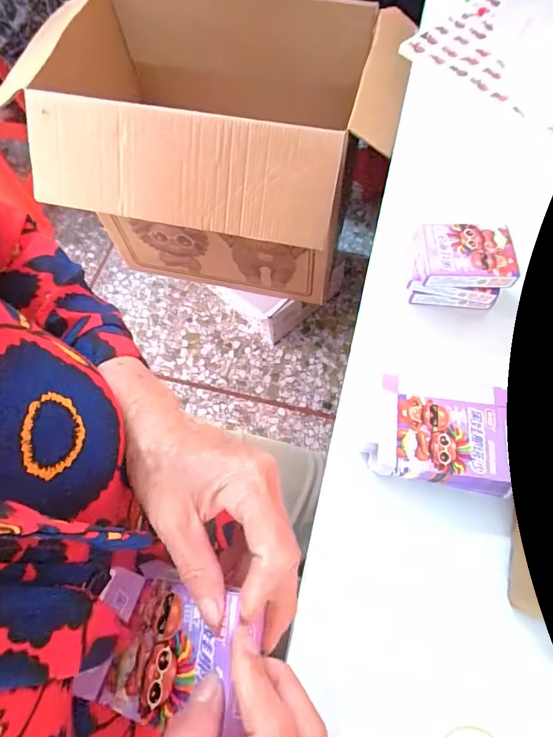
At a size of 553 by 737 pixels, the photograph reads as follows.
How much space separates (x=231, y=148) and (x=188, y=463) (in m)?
0.58

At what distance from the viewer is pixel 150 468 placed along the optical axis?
8.72 inches

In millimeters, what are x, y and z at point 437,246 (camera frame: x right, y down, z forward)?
(160, -121, 421)

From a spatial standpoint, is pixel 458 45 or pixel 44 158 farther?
pixel 44 158

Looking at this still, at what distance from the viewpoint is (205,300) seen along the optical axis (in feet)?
3.97

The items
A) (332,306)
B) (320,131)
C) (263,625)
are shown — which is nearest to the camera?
(263,625)

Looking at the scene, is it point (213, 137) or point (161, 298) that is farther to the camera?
point (161, 298)

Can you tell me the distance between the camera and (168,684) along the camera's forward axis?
21.8cm

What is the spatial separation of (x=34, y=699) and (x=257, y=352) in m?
1.00

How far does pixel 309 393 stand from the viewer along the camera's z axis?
1109 millimetres

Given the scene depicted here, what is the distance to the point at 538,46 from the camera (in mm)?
592

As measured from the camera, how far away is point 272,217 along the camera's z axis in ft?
2.24

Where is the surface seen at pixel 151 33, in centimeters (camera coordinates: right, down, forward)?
(-24.3, -65.0, 82.4)

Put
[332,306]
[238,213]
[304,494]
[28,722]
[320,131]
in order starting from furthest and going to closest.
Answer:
[332,306] > [238,213] > [320,131] > [304,494] > [28,722]

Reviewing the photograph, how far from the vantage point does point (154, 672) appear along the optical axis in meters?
0.23

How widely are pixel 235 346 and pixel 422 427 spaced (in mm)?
837

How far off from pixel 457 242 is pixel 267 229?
0.35 meters

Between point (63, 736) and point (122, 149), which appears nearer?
point (63, 736)

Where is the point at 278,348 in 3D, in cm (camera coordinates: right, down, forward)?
(0.4, -5.6, 116.5)

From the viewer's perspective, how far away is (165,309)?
1.22 m

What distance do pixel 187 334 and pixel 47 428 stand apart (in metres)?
1.01

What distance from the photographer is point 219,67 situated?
0.88 m

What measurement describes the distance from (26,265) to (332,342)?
3.045 feet
